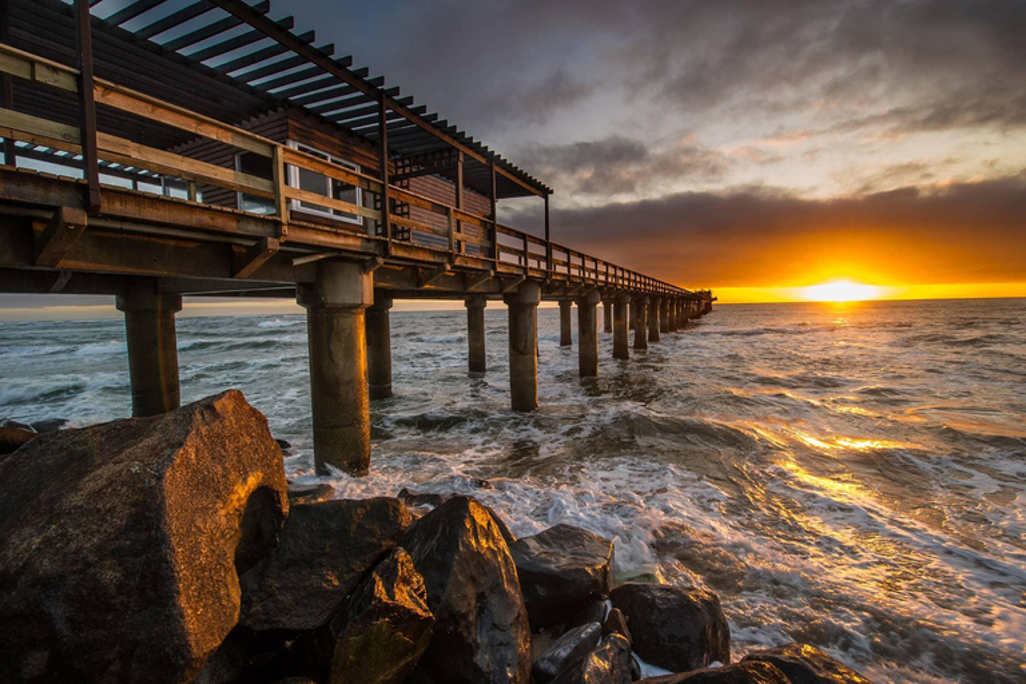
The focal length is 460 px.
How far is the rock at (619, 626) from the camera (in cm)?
366.6
